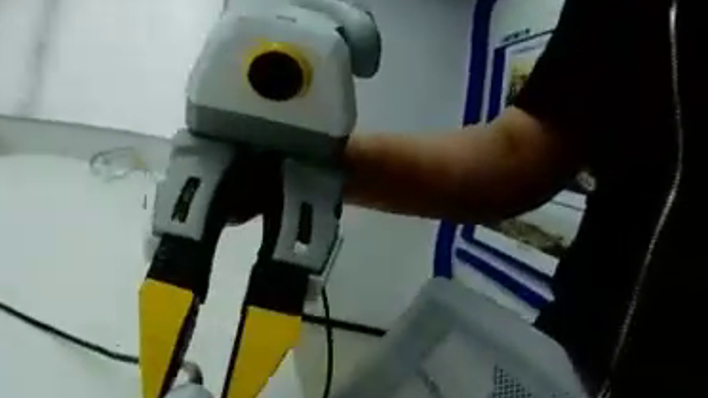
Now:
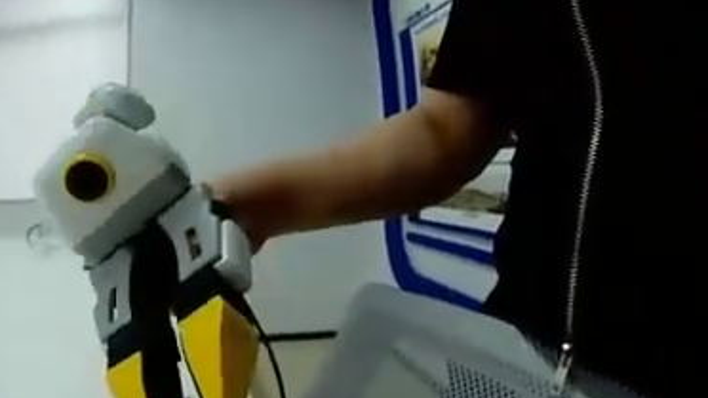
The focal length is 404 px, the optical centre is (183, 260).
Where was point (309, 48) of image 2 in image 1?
[403, 41]
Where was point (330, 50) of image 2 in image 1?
[423, 48]
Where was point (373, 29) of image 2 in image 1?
[470, 38]
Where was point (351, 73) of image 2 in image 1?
[439, 76]
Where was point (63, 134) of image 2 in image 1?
[144, 71]
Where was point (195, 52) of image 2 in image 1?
hidden
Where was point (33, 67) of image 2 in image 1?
[125, 0]
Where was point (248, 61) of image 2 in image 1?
hidden
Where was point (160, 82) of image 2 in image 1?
hidden
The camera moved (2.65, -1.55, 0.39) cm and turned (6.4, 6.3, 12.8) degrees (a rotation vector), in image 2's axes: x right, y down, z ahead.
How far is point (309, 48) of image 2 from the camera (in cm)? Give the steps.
In image 1: (403, 41)
Lens distortion: too large to triangulate
Depth ≈ 218.9 cm
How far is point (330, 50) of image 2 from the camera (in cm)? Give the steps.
In image 1: (423, 48)
Lens distortion: too large to triangulate
Depth ≈ 218.9 cm
